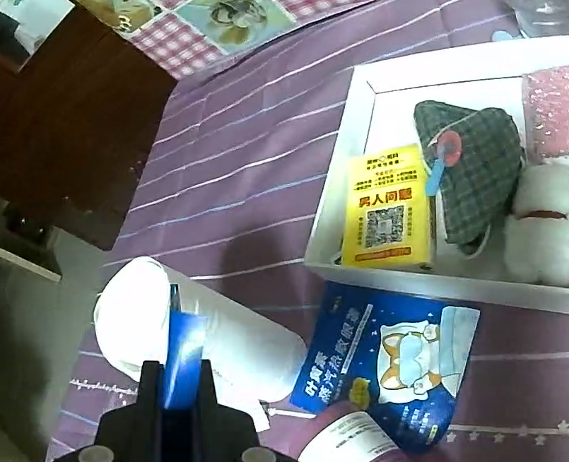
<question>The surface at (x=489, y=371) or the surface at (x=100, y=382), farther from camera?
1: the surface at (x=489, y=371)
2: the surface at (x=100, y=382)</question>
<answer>2</answer>
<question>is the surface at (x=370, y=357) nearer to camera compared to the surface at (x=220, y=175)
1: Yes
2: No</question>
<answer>1</answer>
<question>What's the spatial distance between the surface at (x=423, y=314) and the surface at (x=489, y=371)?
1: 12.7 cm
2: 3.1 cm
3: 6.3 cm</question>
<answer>3</answer>
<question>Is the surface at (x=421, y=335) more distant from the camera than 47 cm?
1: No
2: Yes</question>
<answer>1</answer>
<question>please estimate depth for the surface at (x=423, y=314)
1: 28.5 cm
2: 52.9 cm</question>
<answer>1</answer>
